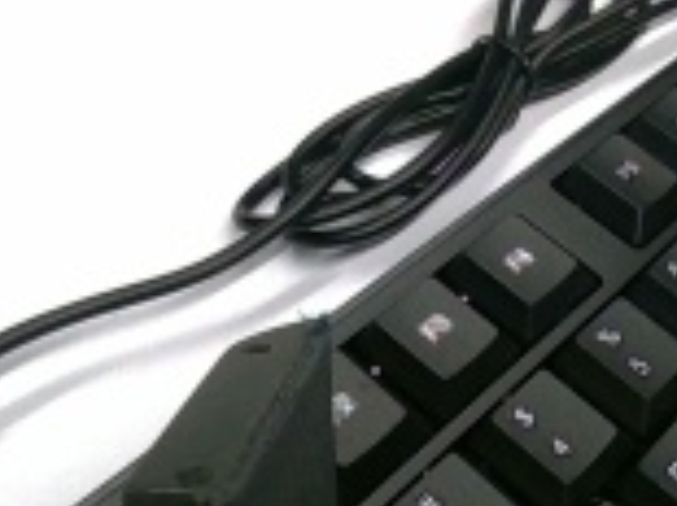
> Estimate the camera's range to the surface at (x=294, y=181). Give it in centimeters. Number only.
17.6
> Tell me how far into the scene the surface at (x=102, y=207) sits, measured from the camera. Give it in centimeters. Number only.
17.7
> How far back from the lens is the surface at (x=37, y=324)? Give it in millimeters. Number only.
149
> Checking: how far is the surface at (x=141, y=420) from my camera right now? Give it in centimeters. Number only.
14.9
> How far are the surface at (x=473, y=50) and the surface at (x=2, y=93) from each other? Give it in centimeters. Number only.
9.1
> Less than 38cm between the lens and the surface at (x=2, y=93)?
Yes
